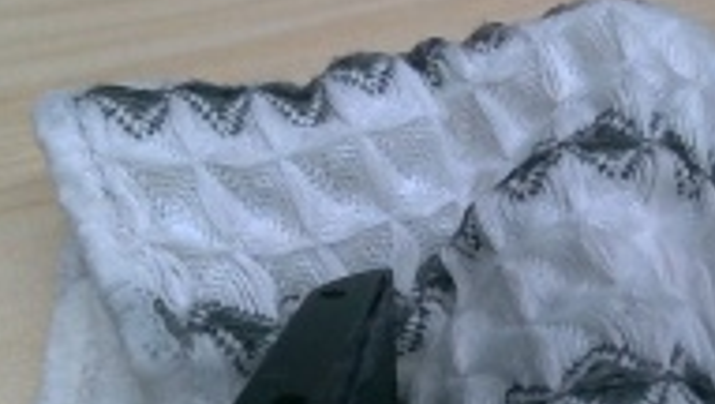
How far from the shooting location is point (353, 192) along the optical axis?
96 mm

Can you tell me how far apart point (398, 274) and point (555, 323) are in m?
0.024

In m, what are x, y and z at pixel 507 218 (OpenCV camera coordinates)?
(0.016, 0.002, 0.085)

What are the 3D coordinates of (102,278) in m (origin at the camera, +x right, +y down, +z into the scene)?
(-0.028, 0.009, 0.098)

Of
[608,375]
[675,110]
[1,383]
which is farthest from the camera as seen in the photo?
[1,383]

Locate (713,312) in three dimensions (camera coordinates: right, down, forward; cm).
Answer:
(3.8, 1.2, 8.2)

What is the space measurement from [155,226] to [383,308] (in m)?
0.034

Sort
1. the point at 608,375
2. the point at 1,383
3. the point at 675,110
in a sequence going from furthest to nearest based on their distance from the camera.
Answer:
the point at 1,383 → the point at 675,110 → the point at 608,375

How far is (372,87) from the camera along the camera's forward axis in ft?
0.322

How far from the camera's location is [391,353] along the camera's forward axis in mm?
88

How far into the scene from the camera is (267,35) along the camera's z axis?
6.34 inches

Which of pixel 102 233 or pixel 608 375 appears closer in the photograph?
pixel 608 375

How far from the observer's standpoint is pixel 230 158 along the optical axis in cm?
9.7

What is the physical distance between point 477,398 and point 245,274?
0.030m

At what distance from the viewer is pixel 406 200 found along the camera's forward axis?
0.316ft

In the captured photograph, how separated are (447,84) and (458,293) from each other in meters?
0.027

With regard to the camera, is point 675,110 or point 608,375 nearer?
point 608,375

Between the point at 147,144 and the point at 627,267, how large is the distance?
0.062 meters

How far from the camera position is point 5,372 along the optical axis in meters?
0.119

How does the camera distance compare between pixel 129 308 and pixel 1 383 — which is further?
pixel 1 383

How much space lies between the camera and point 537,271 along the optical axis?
79mm

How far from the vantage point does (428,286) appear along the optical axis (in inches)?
3.59
